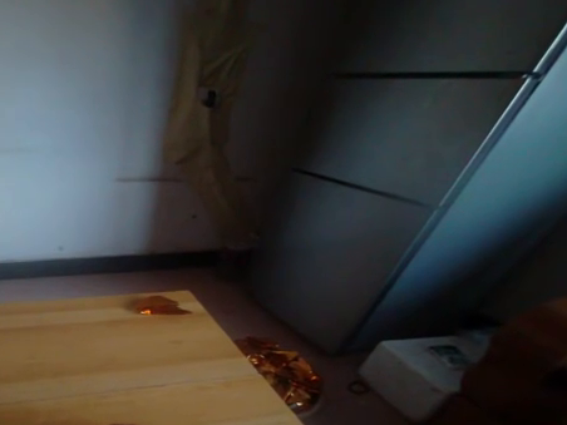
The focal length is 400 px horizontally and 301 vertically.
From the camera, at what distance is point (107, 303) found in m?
0.652

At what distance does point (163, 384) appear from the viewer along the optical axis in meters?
0.493

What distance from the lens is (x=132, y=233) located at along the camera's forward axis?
1.754 metres

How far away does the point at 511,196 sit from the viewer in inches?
51.88

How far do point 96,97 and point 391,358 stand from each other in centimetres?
153.3

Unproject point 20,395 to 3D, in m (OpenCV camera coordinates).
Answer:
(-0.317, 0.302, 0.384)

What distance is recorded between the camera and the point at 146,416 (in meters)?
0.417

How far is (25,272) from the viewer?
5.225 feet

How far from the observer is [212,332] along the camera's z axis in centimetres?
65.2

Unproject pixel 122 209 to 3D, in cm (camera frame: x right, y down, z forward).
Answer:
(-66.2, -5.2, 167.7)

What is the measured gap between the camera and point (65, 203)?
1528 millimetres

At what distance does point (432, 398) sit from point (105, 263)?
1.427 meters

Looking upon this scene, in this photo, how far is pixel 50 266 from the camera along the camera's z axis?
5.388 ft

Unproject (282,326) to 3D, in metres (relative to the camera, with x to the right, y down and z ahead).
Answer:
(0.020, 0.578, 1.578)
